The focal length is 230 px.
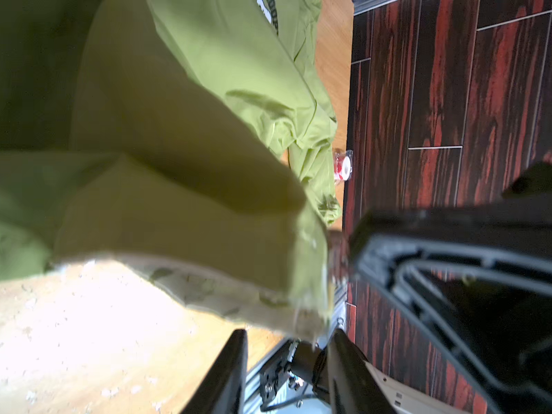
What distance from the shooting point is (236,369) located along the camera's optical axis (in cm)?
7.0

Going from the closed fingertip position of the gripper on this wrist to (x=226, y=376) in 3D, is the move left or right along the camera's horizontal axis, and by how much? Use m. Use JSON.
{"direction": "left", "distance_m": 0.018}

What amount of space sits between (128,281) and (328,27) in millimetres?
559

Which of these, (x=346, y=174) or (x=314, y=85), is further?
(x=346, y=174)

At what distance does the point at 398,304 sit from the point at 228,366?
5.6 cm

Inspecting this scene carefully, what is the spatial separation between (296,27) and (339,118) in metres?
0.28

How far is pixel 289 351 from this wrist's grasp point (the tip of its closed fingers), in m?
0.42

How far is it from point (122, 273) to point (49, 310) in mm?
52

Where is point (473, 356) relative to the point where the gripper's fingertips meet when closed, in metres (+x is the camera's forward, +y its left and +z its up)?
(-0.022, -0.059, 0.008)

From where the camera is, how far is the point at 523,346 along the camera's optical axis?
71 mm

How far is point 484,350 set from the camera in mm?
74

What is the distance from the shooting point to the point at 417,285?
7.1 centimetres

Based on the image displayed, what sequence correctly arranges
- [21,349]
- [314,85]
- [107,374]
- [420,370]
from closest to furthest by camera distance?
[21,349] → [107,374] → [314,85] → [420,370]

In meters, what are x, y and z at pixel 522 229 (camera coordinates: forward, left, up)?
(0.060, -0.067, -0.006)

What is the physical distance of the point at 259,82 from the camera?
29.1 centimetres

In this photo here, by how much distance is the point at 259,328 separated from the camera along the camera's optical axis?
1.342ft

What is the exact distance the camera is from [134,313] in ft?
0.78

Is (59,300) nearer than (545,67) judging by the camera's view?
Yes

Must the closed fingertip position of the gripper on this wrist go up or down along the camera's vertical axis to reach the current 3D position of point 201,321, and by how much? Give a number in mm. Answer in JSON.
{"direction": "down", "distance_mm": 86}

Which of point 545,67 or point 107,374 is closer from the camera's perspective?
point 107,374

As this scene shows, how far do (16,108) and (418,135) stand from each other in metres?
0.67

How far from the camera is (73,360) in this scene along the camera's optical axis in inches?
8.03

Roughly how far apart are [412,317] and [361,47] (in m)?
0.74

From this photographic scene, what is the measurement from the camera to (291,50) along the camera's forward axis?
0.34 m

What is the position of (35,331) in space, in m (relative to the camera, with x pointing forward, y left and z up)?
(0.185, 0.183, -0.088)

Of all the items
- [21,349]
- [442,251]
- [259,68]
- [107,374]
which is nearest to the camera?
[442,251]

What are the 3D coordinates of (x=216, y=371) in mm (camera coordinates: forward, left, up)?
(68, 17, -45)
